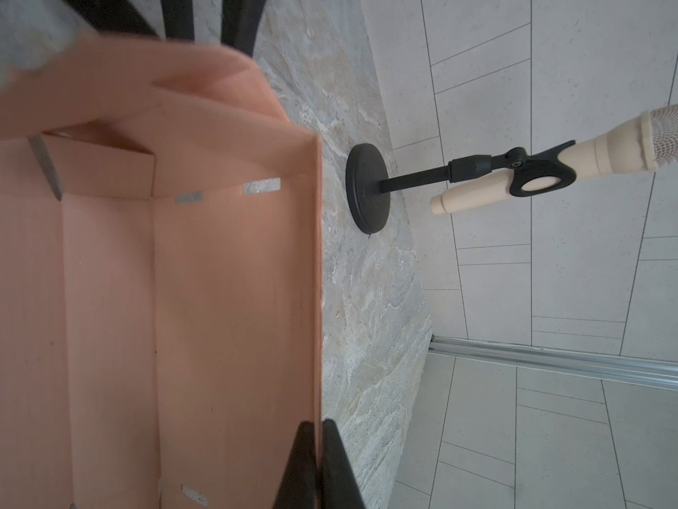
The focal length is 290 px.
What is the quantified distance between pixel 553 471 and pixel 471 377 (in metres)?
0.199

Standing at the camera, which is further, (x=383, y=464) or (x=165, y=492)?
(x=383, y=464)

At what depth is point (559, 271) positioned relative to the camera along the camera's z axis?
0.558 meters

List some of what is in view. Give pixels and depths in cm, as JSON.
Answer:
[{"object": "box", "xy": [107, 309], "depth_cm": 13.7}]

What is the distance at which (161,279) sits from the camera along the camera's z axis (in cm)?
14.6

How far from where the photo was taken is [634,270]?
1.680 ft

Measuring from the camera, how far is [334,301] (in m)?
0.337

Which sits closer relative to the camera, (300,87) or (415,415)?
(300,87)

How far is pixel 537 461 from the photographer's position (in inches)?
20.21

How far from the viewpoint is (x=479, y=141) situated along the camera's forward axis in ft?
1.639

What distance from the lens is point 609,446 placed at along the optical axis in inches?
19.96

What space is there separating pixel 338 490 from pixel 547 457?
64.4 cm

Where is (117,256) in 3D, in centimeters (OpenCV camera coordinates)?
(-11.8, 0.1, 14.1)

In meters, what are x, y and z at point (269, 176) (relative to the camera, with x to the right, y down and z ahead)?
(-0.029, -0.029, 0.114)

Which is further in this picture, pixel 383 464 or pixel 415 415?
pixel 415 415

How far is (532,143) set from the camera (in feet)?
1.564

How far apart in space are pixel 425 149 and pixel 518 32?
17.3cm

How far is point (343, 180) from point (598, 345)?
60.5 centimetres
